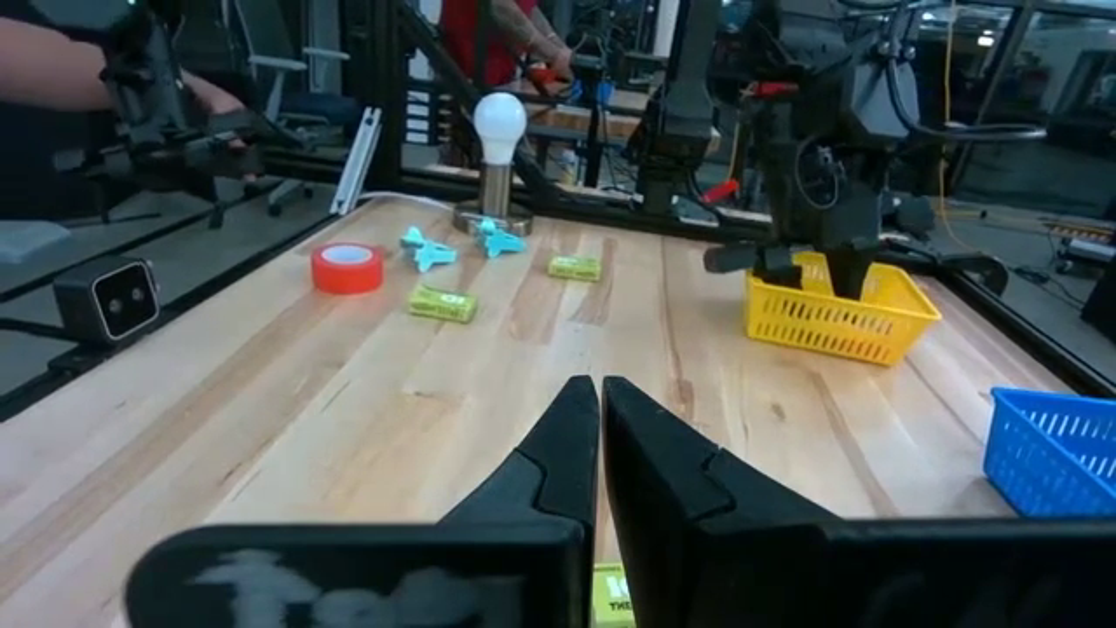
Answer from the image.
### What's the camera depth reading for the red tape roll? (Unit: inches) No need to be exact.
19in

### the red tape roll, width
(Unit: inches) No need to be exact.
2in

